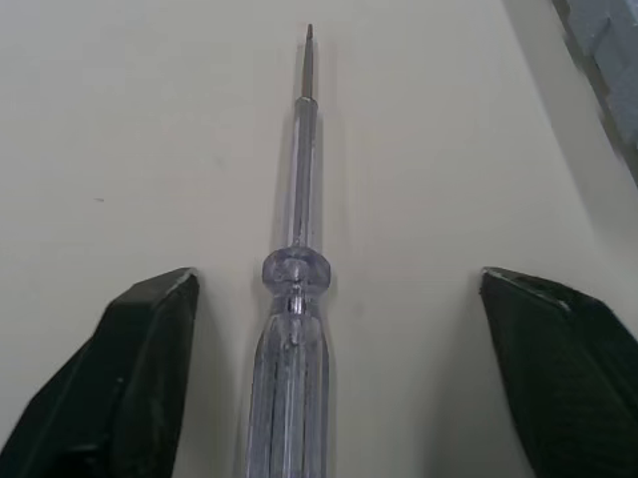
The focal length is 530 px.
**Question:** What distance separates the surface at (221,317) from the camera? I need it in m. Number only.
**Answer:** 0.099

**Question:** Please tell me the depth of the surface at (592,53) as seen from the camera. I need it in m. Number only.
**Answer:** 0.123

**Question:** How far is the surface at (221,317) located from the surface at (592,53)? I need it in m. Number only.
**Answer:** 0.103

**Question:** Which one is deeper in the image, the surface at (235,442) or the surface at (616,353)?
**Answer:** surface at (235,442)

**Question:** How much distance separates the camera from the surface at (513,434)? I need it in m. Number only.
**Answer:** 0.090

